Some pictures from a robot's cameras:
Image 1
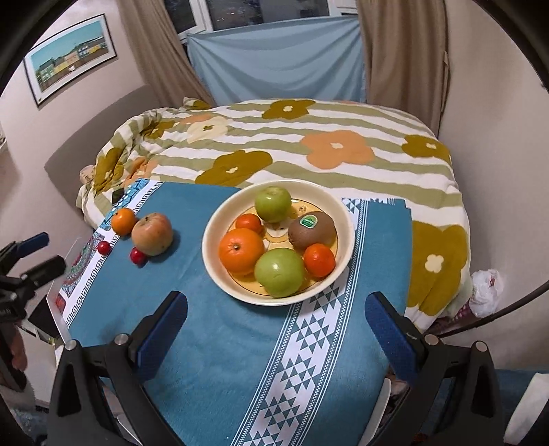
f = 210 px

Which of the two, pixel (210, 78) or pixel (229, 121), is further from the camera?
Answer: pixel (210, 78)
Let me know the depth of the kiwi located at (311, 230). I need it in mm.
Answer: 250
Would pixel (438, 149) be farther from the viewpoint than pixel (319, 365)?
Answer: yes
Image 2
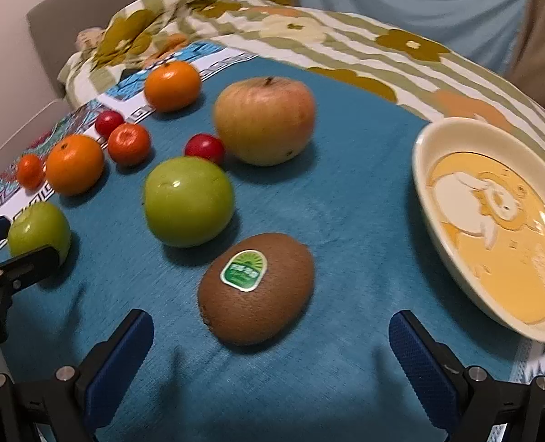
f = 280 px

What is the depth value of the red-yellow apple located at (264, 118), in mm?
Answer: 165
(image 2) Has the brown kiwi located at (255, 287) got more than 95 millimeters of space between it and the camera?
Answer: yes
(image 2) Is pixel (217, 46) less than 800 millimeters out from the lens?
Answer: yes
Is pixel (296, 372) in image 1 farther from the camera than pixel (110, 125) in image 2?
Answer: no
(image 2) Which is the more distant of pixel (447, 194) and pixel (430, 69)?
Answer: pixel (430, 69)
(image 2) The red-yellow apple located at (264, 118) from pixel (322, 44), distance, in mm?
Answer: 844
